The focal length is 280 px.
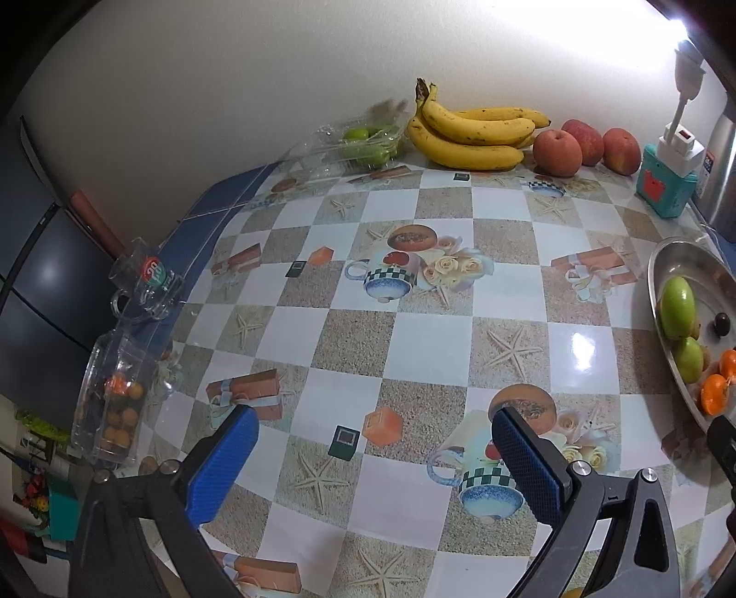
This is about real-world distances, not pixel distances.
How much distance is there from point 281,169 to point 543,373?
0.562 meters

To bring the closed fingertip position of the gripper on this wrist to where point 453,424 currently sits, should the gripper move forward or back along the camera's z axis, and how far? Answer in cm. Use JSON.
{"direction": "forward", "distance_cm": 5.7}

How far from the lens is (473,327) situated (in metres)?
0.222

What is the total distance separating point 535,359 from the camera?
0.194m

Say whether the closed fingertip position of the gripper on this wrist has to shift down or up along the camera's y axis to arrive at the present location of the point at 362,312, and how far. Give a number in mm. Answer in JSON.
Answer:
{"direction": "up", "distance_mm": 46}

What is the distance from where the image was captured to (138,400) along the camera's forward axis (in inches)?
10.99

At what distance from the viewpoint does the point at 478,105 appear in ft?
1.121

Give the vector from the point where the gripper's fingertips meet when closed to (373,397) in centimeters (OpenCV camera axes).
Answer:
(0.1, 2.2, 8.3)

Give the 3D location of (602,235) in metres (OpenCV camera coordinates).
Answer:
(0.255, -0.098, 0.226)

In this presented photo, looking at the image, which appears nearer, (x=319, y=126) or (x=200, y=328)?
(x=200, y=328)

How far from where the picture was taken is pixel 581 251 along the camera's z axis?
0.737 ft

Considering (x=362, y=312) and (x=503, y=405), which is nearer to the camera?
(x=503, y=405)

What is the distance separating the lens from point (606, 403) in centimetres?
15.6

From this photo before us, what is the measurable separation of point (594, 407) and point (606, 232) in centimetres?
20.5

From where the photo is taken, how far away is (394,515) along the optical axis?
0.163 m

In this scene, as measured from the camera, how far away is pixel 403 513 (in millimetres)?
162

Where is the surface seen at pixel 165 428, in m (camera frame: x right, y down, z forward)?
(-0.242, 0.122, 0.249)

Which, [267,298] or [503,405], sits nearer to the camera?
[503,405]

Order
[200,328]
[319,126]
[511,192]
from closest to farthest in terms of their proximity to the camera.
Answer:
1. [511,192]
2. [200,328]
3. [319,126]

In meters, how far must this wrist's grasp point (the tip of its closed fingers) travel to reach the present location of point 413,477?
0.088

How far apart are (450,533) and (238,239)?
1.443ft

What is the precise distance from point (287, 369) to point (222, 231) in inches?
12.09

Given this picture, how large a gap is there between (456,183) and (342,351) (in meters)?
0.253

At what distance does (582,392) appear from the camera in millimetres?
168

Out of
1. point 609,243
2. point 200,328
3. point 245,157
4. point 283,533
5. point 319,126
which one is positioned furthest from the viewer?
point 245,157

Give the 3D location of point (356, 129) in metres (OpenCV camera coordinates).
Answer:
(-0.030, -0.350, 0.419)

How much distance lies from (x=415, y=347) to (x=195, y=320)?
28.8 centimetres
